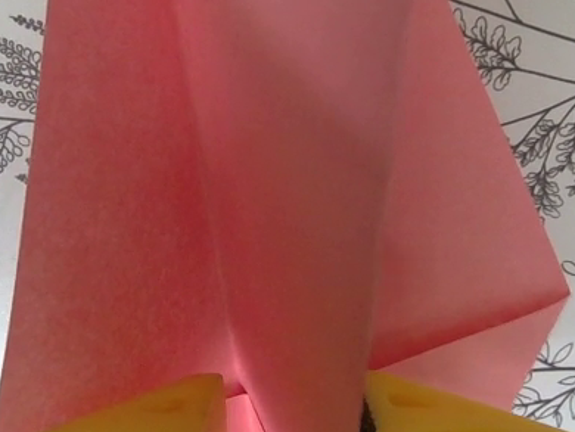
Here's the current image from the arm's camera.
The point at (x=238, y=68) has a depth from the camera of 10.0 cm.
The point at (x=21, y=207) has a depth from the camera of 10.7 cm.
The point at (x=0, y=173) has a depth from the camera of 10.5 cm.
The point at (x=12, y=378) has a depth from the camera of 10.8 cm.
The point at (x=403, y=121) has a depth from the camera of 10.4 cm.
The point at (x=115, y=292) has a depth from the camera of 10.2 cm.
